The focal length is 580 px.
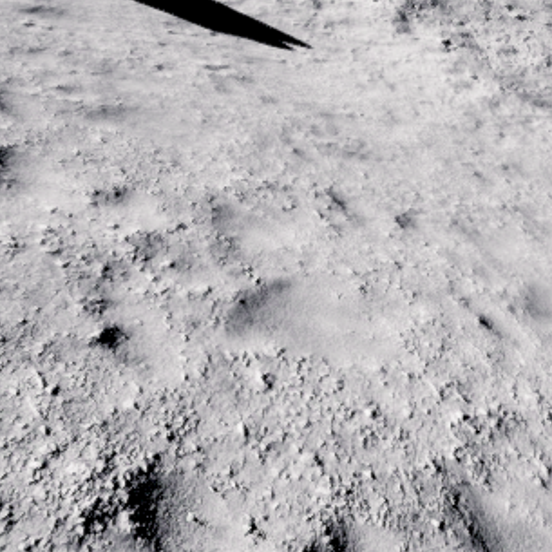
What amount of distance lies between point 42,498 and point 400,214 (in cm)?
670

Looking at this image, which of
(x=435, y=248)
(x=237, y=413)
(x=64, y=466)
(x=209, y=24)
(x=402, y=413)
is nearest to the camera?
(x=64, y=466)

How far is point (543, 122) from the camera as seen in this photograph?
15833 millimetres

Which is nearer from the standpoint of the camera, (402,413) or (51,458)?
(51,458)

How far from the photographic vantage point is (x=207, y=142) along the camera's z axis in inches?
326

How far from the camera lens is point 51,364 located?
11.5 feet

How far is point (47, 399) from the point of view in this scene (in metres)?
3.25

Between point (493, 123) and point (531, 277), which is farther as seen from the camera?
point (493, 123)

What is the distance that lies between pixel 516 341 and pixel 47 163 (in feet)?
17.0

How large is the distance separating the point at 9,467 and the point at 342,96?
38.5 feet

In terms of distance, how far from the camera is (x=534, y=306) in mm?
7170

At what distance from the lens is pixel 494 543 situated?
11.5 ft

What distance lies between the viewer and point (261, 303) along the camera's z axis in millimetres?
5098

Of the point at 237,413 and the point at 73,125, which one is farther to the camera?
the point at 73,125

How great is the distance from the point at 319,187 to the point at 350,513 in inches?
219

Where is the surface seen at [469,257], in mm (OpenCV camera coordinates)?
(2559, -172, 7863)

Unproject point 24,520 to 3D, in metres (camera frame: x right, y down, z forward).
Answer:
(-1.18, 1.15, 2.54)

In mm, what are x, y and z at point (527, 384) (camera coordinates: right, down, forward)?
(2392, 1064, 5441)

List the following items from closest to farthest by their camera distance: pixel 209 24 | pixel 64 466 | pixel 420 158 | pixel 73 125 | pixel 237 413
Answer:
pixel 64 466 → pixel 237 413 → pixel 73 125 → pixel 420 158 → pixel 209 24

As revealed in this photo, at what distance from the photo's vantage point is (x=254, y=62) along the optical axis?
13159 mm

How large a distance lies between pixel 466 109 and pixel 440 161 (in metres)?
4.53

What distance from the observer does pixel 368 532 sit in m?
3.25

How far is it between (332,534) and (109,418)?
1.47 metres
